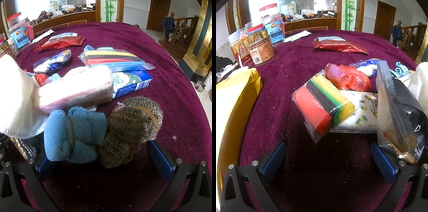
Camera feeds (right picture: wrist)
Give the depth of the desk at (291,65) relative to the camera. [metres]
~0.226 m
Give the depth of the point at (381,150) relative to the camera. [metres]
~0.080 m
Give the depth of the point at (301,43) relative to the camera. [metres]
~0.347 m
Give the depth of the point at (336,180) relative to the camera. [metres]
~0.084 m
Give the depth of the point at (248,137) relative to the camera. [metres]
~0.117 m
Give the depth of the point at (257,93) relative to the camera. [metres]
~0.168 m
